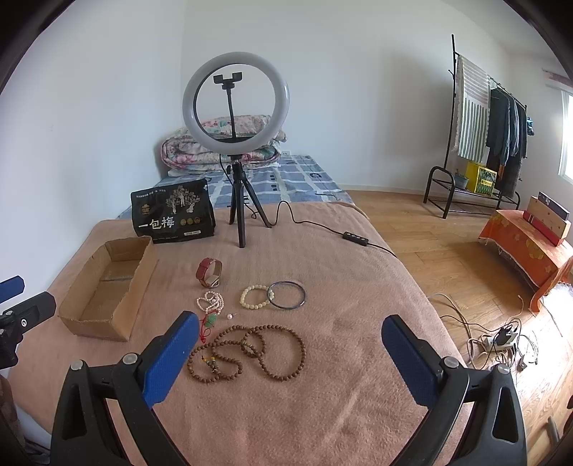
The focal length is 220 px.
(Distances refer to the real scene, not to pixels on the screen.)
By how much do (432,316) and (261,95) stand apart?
173.4cm

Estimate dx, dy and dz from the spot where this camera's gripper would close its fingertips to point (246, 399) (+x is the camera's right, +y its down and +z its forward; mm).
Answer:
(-56, 162, 109)

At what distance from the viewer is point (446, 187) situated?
4.700ft

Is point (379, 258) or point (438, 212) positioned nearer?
point (379, 258)

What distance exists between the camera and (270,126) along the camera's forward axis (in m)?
0.426

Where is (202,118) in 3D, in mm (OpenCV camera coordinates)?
(-662, -1006, 1401)

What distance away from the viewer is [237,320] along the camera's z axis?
349 mm

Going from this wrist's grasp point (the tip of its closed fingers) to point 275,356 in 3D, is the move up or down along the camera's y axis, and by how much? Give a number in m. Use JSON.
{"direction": "down", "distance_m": 0.122}

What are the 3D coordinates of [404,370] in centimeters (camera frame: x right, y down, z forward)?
(5.0, 5.2, 7.5)

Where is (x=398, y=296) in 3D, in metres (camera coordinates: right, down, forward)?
(0.219, 0.096, 0.393)

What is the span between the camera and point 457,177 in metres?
1.443

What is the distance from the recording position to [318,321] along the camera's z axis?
1.153 feet

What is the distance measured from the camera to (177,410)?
0.683ft

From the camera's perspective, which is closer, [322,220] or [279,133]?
[322,220]

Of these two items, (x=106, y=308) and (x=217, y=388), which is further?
(x=106, y=308)

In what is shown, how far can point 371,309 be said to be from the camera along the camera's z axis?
0.370m

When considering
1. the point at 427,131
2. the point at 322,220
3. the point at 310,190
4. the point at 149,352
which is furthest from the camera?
the point at 427,131

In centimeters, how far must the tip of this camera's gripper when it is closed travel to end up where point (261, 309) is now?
25.7

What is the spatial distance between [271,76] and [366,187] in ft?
5.656

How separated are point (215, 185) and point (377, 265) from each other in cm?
82.3

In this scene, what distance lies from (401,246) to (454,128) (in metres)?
1.244

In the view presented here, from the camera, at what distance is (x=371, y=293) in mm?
404

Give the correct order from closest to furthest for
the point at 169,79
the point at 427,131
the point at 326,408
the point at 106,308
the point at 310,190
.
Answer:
the point at 326,408 → the point at 106,308 → the point at 310,190 → the point at 169,79 → the point at 427,131

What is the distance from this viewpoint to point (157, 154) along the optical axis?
1087mm

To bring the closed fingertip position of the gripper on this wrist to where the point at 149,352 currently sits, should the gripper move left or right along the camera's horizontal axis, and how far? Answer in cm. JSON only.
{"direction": "left", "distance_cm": 5.8}

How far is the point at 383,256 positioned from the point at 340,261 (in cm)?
12.0

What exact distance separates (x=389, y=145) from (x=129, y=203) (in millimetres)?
2000
